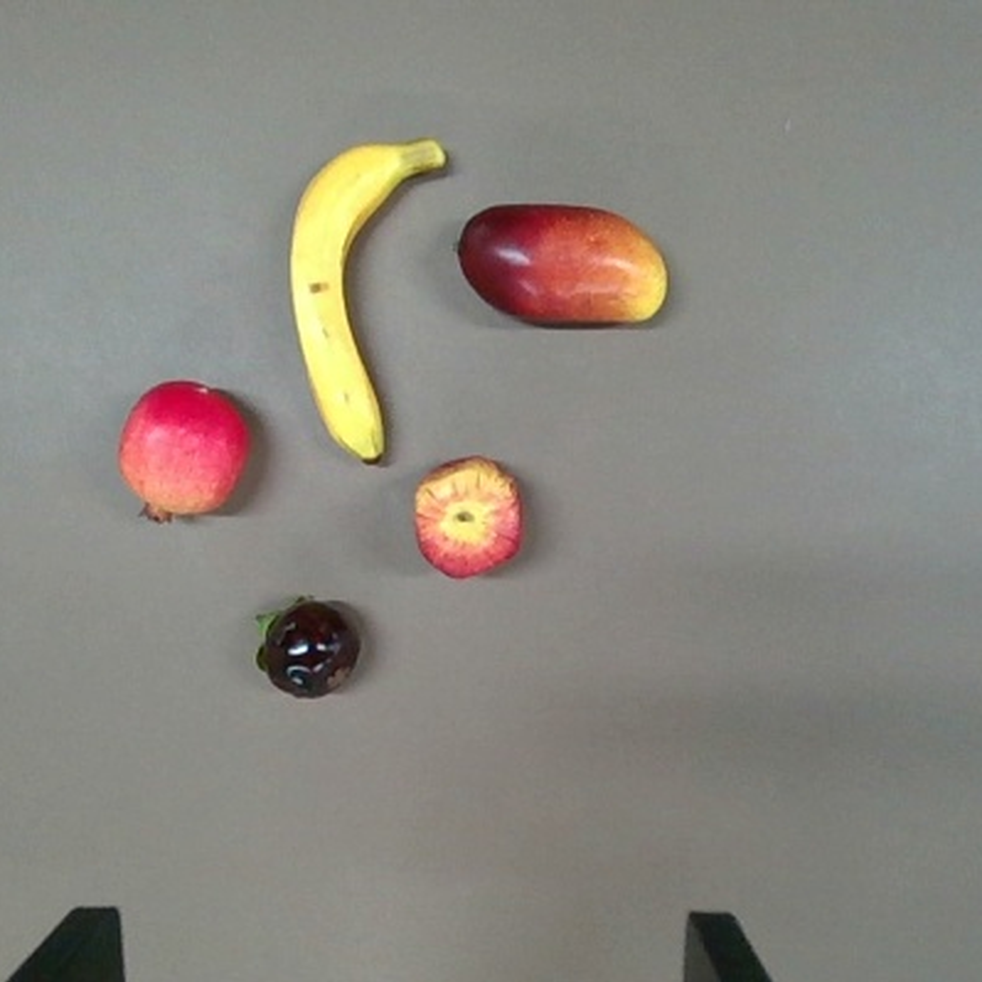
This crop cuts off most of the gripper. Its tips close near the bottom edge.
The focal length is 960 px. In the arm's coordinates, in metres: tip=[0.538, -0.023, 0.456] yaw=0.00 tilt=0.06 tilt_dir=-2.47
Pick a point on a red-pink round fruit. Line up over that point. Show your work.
Red-pink round fruit: pixel (185, 446)
Where the gripper would land: (481, 607)
Offset right in the picture: about -0.166 m
Offset up in the picture: about 0.105 m
Picture right, in the arm's axes = (cos(yaw), sin(yaw)) = (cos(0.00), sin(0.00)) = (1.000, 0.000)
Picture up, in the arm's axes = (-sin(yaw), cos(yaw)) = (0.000, 1.000)
Move = offset right * picture right + offset up * picture up = -0.166 * (1.000, 0.000) + 0.105 * (0.000, 1.000) = (-0.166, 0.105) m
Target = tip + move = (0.538, -0.023) + (-0.166, 0.105) = (0.372, 0.082) m
Distance to move = sqrt((-0.166)^2 + 0.105^2) = 0.196 m
Lined up before the move (within 0.02 m)? 0.196 >= 0.02, so no
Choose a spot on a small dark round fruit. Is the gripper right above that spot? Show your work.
Small dark round fruit: pixel (311, 648)
Where the gripper would land: (481, 607)
Offset right in the picture: about -0.102 m
Offset up in the picture: about -0.017 m
Picture right, in the arm's axes = (cos(yaw), sin(yaw)) = (cos(0.00), sin(0.00)) = (1.000, 0.000)
Picture up, in the arm's axes = (-sin(yaw), cos(yaw)) = (0.000, 1.000)
Move = offset right * picture right + offset up * picture up = -0.102 * (1.000, 0.000) + (-0.017) * (0.000, 1.000) = (-0.102, -0.017) m
Target = tip + move = (0.538, -0.023) + (-0.102, -0.017) = (0.436, -0.040) m
Distance to move = sqrt((-0.102)^2 + (-0.017)^2) = 0.103 m
Lined up (within 0.02 m)? 0.103 >= 0.02, so no
